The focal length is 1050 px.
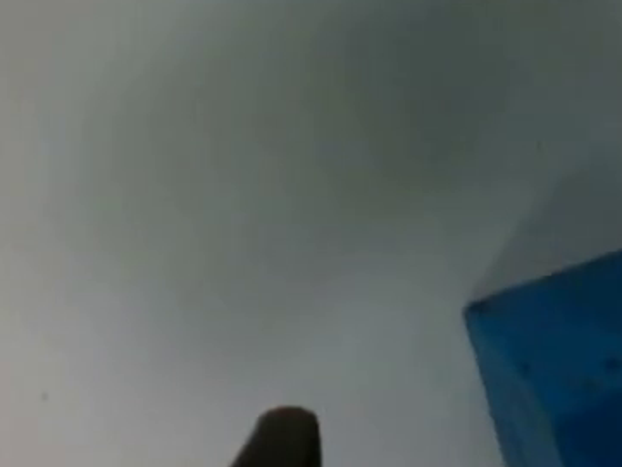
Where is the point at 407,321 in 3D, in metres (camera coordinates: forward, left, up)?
(0.181, -0.017, -0.015)

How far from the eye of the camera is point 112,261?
0.174 meters

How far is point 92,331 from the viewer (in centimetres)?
17.6

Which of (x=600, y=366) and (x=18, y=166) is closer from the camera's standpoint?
(x=600, y=366)

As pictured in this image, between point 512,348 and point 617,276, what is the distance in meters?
0.027

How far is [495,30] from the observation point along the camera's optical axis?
6.85 inches

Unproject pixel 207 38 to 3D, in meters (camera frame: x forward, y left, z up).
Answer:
(0.170, 0.017, 0.031)

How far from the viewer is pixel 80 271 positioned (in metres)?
0.174

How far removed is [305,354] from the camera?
0.181m

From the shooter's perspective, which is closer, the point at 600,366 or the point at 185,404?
the point at 600,366

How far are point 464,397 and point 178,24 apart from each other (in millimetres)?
80

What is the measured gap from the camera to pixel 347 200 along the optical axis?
17.6 cm

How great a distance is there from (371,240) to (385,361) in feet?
0.071

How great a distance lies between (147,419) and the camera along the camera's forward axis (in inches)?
7.07

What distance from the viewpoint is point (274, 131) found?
0.568 ft

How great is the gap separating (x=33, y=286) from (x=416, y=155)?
6.6 cm

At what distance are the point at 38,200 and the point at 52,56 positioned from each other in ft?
0.076

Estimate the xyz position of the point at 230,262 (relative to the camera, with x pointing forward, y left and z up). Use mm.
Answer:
(176, 13, -5)

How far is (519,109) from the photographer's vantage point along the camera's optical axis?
0.177 m
